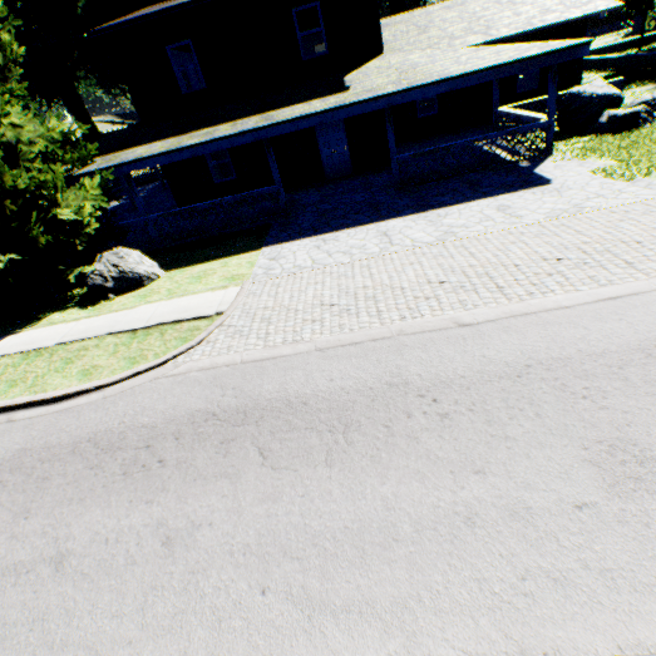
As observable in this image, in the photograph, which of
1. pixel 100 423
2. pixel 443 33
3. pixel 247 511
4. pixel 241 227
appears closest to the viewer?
pixel 247 511

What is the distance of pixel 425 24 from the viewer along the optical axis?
2172 cm

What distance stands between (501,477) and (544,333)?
2666 millimetres

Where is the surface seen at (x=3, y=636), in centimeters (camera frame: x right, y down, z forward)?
(-313, 298, 375)

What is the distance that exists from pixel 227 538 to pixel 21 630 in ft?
6.78

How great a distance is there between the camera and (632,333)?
212 inches

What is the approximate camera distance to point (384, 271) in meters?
8.72

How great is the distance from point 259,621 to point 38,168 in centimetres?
1372

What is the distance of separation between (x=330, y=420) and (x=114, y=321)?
688cm

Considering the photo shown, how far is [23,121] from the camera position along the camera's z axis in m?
12.0

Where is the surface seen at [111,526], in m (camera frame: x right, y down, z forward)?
(-2.52, 2.31, 4.58)

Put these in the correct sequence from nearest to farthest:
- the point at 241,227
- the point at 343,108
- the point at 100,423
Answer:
the point at 100,423 < the point at 343,108 < the point at 241,227

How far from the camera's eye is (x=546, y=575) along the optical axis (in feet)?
10.5

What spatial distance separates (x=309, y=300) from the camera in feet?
27.2

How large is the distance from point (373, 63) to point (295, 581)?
16.8 meters

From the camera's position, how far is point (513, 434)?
14.5 feet

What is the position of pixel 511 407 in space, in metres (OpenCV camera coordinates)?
(2.19, 0.95, 4.77)

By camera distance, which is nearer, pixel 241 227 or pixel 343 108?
pixel 343 108

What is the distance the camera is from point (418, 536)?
3.69 meters

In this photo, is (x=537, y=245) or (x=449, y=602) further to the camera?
(x=537, y=245)

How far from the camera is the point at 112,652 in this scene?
134 inches

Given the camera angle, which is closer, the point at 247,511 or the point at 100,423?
the point at 247,511

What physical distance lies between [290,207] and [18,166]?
8296 millimetres
